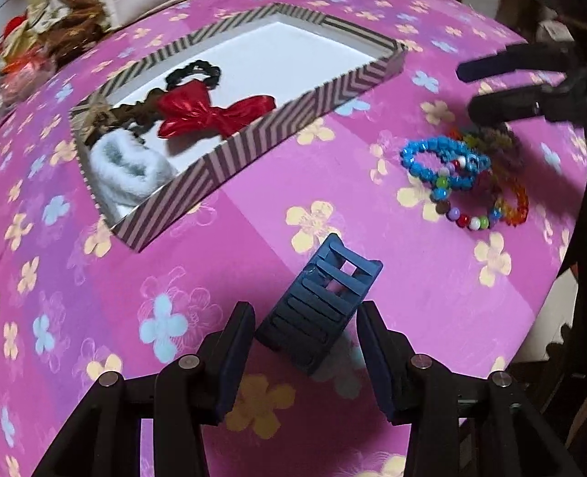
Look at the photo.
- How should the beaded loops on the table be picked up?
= Lift them gently without tugging, so the strands don't snap or tangle.
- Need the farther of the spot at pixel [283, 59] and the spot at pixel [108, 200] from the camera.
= spot at pixel [283, 59]
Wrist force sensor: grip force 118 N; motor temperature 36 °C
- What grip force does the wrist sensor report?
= 118 N
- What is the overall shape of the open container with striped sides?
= Rectangular
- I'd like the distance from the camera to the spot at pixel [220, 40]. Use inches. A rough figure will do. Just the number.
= 12
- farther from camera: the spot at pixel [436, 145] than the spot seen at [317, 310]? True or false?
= true
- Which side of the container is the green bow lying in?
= The bow is red, not green, and it lies toward the left end of the container.
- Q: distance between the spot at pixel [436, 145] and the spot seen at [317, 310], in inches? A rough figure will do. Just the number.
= 7
